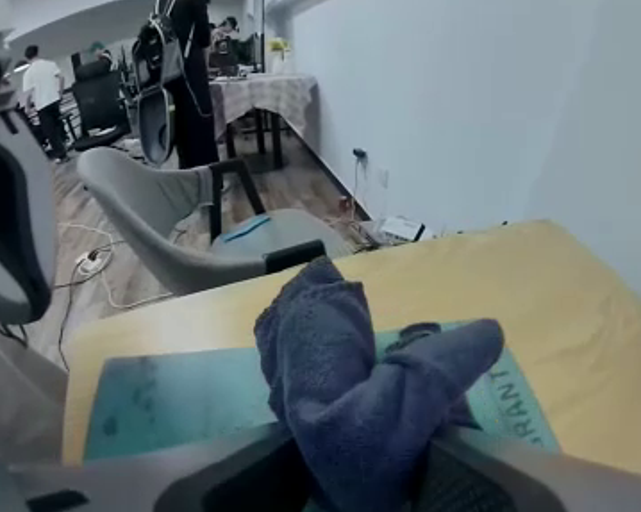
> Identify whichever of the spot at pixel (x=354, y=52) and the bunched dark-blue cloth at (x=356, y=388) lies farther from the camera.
the spot at pixel (x=354, y=52)
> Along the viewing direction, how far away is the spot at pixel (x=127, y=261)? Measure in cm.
around 144.6 centimeters
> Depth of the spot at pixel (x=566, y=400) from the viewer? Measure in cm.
around 13.8 centimeters
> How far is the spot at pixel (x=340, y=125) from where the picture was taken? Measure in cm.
around 177.2 centimeters
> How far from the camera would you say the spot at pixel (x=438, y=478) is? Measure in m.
around 0.064 meters
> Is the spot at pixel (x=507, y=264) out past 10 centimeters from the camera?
yes
